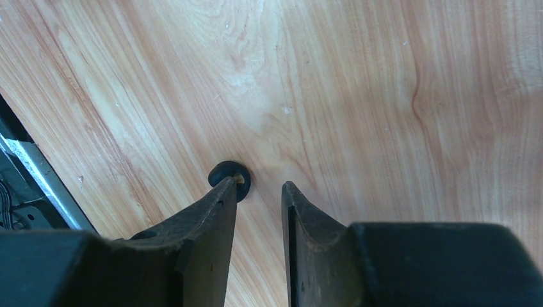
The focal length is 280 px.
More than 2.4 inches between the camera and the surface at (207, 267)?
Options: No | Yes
Yes
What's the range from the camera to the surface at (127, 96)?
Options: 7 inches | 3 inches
7 inches
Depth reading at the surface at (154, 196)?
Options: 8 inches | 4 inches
8 inches
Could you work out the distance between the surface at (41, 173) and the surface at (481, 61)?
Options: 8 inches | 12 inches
12 inches
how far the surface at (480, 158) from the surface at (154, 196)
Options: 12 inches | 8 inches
8 inches
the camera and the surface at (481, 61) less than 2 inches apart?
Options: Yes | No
No
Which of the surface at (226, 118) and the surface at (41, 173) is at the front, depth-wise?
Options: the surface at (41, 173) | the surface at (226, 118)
the surface at (226, 118)
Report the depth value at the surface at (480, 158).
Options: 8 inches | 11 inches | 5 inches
5 inches
